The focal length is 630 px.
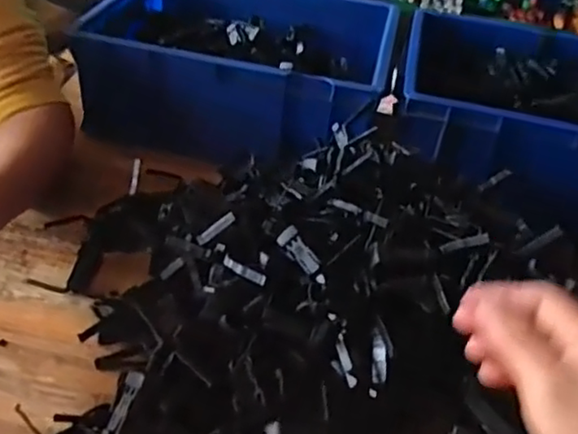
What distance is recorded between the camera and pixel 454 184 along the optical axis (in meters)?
0.547

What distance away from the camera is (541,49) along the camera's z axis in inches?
30.03

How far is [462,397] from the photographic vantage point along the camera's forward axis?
445 millimetres

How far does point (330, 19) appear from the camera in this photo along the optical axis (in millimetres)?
815

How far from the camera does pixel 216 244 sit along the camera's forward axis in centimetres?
47.1

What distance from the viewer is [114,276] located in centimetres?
56.5

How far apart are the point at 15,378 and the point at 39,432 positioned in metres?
0.060

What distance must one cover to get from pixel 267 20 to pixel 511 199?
0.392m

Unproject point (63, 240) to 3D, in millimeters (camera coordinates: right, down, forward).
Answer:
(-210, 21, 581)

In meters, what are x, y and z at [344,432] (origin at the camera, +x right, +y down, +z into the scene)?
(0.037, 0.146, 0.441)

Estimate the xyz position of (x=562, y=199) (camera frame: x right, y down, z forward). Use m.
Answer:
(0.264, -0.019, 0.618)

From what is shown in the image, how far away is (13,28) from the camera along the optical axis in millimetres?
581

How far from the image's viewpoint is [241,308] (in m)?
0.456

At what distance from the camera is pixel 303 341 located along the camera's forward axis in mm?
433

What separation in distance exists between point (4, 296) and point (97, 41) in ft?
0.870

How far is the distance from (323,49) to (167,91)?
23.9 cm

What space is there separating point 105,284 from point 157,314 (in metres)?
0.068
